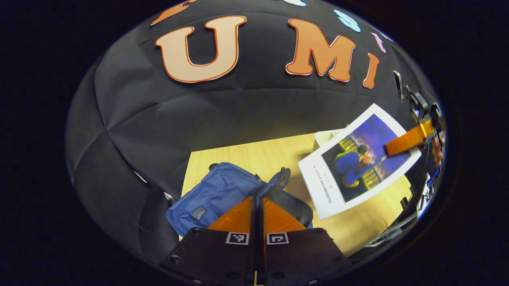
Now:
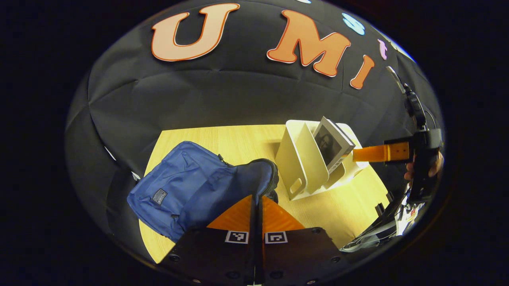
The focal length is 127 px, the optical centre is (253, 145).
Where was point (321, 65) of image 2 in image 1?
[335, 72]
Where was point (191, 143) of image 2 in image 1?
[229, 164]
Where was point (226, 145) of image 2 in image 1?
[258, 161]
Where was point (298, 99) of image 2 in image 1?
[319, 108]
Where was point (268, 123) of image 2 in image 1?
[294, 135]
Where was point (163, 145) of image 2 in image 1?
[195, 166]
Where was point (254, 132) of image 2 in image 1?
[283, 144]
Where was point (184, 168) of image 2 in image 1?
[223, 188]
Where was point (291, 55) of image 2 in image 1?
[308, 66]
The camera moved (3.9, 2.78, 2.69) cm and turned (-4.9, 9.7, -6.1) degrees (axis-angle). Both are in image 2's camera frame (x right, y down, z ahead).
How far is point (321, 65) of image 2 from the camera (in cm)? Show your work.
Same point in image 1: (335, 72)
Lens distortion: too large to triangulate
Depth by eye ≈ 38.4 cm
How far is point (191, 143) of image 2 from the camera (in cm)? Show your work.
Same point in image 1: (229, 164)
Lens distortion: too large to triangulate
Depth by eye ≈ 36.8 cm
